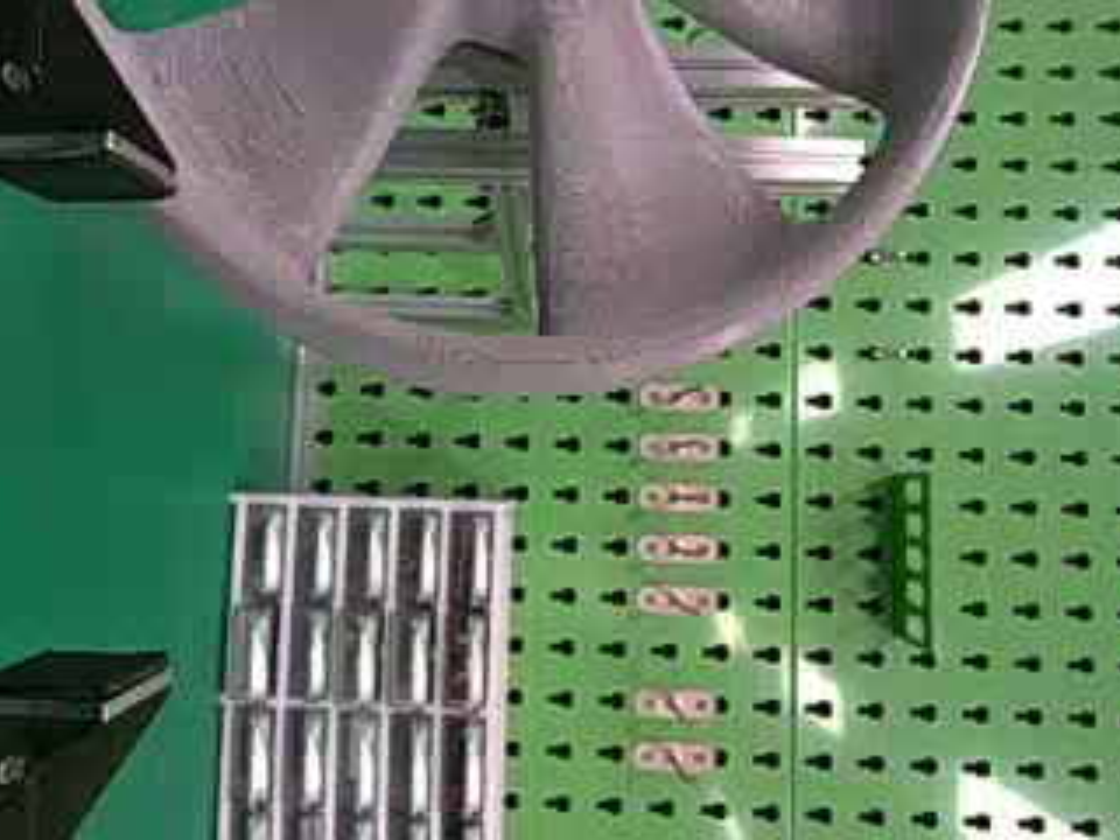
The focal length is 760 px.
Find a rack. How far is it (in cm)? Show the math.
Position in the image: (365, 701)
Opposite edges: (226, 665), (502, 674)
Span in pixels = sqrt((502 - 226)^2 + (674 - 665)^2) = 276 px
Actual span ≈ 21.7 cm
Depth = focal length * actual span / span in pixels = 760 * 21.7 / 276 = 59.8 cm
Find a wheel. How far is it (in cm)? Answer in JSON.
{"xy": [596, 187], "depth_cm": 23.3}
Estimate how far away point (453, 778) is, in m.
0.59
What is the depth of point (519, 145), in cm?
35.3
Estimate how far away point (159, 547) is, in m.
0.51
